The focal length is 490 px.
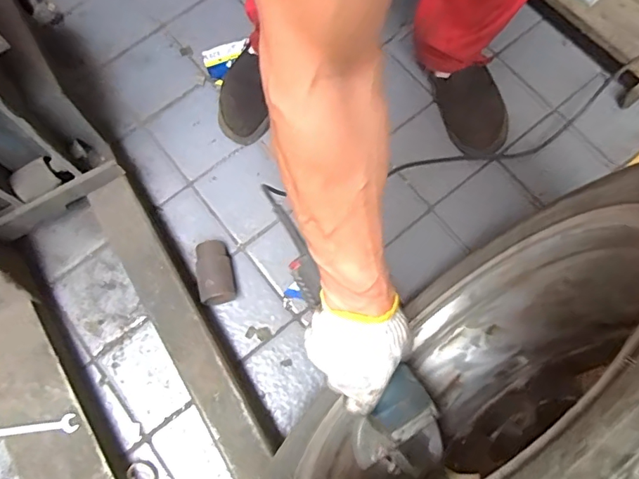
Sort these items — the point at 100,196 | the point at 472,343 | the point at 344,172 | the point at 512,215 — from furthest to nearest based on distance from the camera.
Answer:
the point at 512,215, the point at 100,196, the point at 472,343, the point at 344,172

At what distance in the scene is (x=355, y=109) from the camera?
33.5 cm

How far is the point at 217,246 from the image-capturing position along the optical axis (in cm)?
80.8

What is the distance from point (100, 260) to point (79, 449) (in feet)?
1.002

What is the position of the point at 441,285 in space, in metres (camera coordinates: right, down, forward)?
(0.174, 0.066, 0.726)

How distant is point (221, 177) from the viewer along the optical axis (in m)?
0.892

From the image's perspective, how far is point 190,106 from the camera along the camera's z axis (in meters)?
0.924

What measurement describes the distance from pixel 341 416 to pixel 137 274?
14.78 inches

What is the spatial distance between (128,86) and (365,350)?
0.717 metres

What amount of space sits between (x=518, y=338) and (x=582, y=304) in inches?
3.89

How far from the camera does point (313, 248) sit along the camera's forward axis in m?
0.424

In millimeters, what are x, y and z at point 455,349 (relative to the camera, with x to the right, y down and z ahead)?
(186, 152, 698)

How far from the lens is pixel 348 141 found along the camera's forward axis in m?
0.341

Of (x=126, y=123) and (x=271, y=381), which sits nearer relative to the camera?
(x=271, y=381)

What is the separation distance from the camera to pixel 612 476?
22.4 cm

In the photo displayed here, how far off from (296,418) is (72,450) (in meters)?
0.336

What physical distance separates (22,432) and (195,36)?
0.766 metres

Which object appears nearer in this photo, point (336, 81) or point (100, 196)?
point (336, 81)

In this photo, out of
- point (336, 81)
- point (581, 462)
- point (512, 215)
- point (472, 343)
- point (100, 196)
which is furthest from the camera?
point (512, 215)

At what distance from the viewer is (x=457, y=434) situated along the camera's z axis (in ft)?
2.216

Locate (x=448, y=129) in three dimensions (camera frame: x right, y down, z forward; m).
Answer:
(0.231, -0.200, 0.917)

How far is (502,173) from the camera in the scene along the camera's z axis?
0.920 metres
